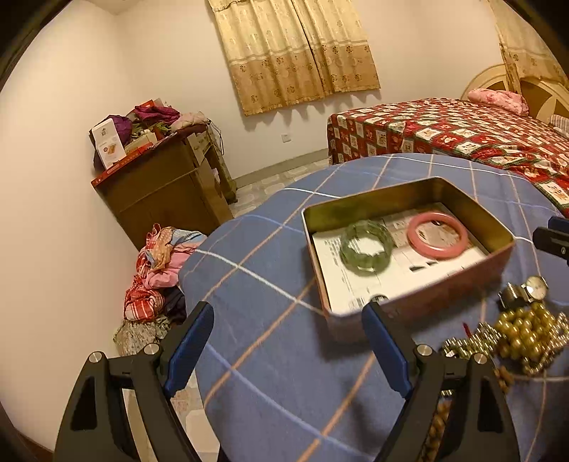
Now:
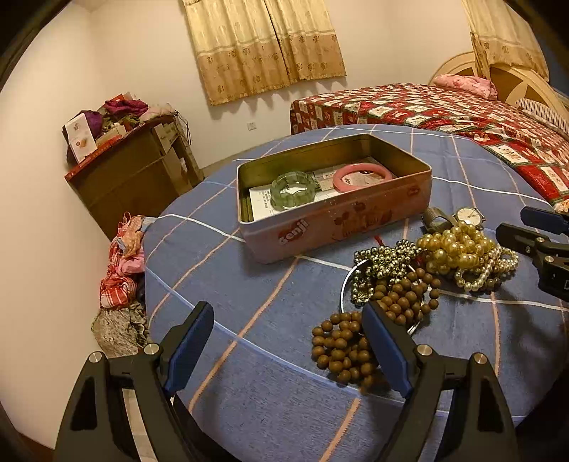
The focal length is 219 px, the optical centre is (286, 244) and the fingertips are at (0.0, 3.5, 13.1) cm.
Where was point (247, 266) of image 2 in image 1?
[321, 344]
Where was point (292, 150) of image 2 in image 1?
[364, 193]
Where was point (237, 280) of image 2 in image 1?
[311, 364]
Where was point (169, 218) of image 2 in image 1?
[214, 260]
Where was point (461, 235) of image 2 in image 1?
[533, 319]
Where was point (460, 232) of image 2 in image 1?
[534, 316]
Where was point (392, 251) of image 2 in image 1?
[479, 343]
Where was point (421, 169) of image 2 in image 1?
[504, 239]
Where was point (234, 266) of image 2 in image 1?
[306, 344]
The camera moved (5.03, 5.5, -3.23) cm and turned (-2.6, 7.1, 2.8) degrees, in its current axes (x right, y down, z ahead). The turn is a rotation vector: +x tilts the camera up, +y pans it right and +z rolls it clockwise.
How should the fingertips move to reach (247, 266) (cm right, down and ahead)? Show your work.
Match in image 1: (321, 344)
Lens distortion: too large to triangulate
Depth ~ 20.2 cm
Right of the camera = (x - centre x) * depth / focal length = (247 - 286) * 20.2 / 219 = -3.6 cm
Down from the camera = (y - centre y) * depth / focal length = (266 - 244) * 20.2 / 219 = 2.0 cm
Offset = (right, down, depth) - fingertips = (-3.6, 2.0, 20.2) - (0.0, 3.5, 13.1) = (-3.6, -1.5, 7.1) cm
Would closing now pinch that exact spot? no
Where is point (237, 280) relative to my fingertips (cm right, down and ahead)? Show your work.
Match in image 1: (311, 364)
Lens distortion: too large to triangulate
Depth ~ 19.0 cm
Right of the camera ~ -4.4 cm
Down from the camera ~ 3.2 cm
Offset = (right, down, depth) - fingertips = (-4.4, 3.2, 19.0) - (0.0, 3.5, 13.1) = (-4.4, -0.3, 5.9) cm
Would closing now pinch that exact spot? no
